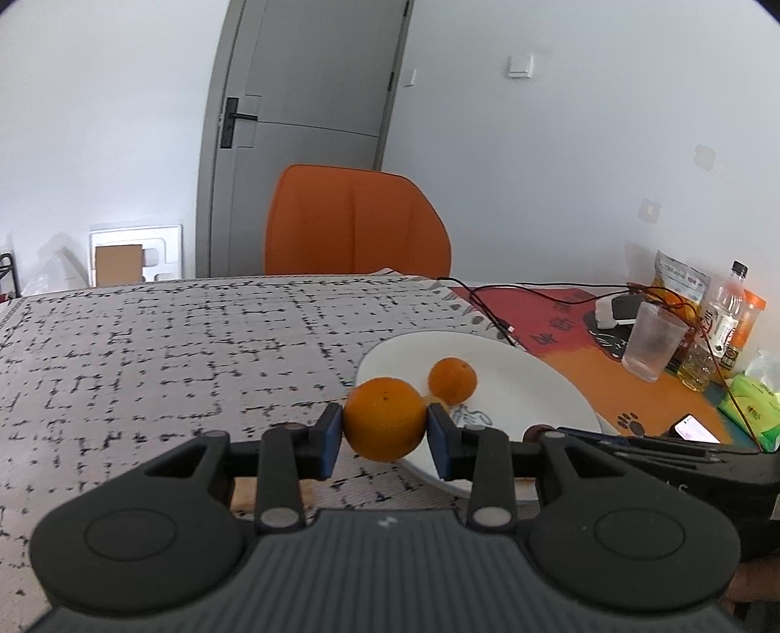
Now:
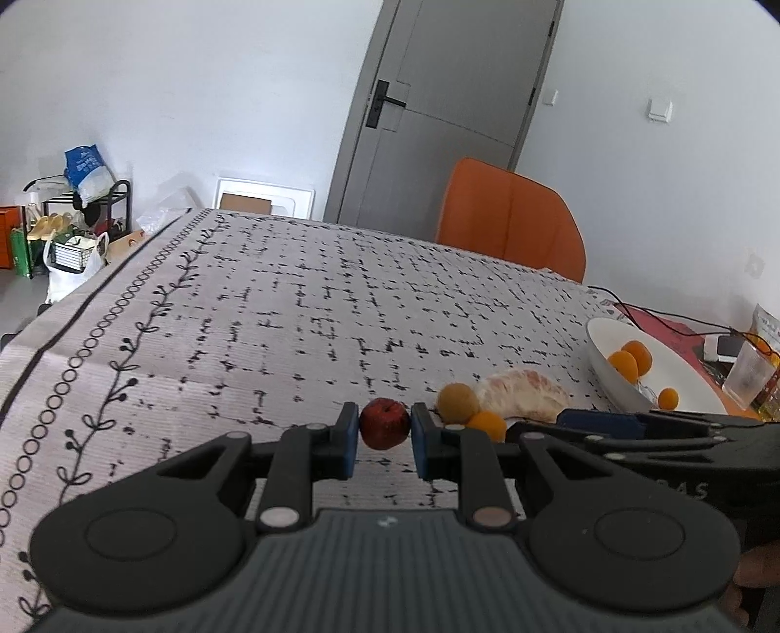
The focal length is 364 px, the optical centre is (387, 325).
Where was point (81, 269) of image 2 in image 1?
out of view
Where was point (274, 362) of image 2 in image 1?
[14, 475]
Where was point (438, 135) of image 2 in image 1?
[297, 141]
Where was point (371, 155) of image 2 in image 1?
[231, 177]
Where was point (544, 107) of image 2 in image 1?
[405, 89]
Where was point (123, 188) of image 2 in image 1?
[7, 261]
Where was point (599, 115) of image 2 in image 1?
[459, 85]
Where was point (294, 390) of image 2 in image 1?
[24, 502]
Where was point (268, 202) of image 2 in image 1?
[140, 247]
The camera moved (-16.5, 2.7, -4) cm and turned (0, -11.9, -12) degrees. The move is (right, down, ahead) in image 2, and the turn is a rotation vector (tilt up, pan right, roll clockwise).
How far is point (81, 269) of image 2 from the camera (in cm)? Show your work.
In image 1: out of view, so can't triangulate
Estimated depth ≈ 107.9 cm
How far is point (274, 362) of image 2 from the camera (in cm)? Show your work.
In image 1: (14, 475)
Lens distortion: too large to triangulate
Estimated depth ≈ 21.6 cm
